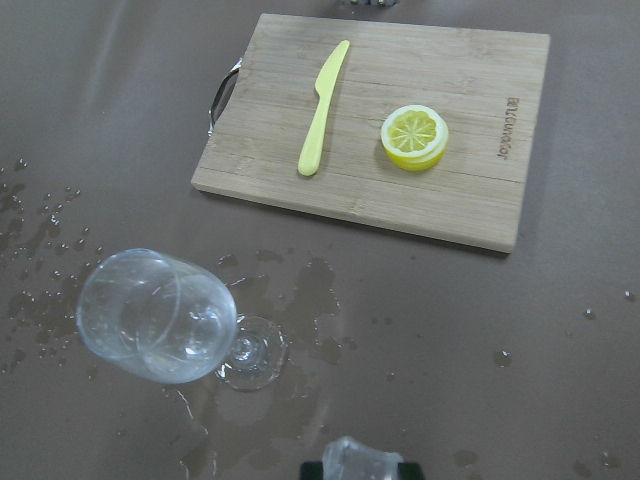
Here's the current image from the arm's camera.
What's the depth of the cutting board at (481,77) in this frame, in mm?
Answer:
Approximately 468 mm.
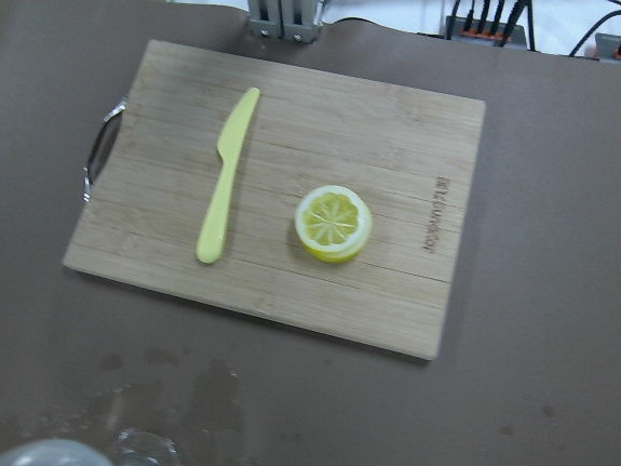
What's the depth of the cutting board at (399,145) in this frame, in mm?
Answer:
Approximately 447 mm.
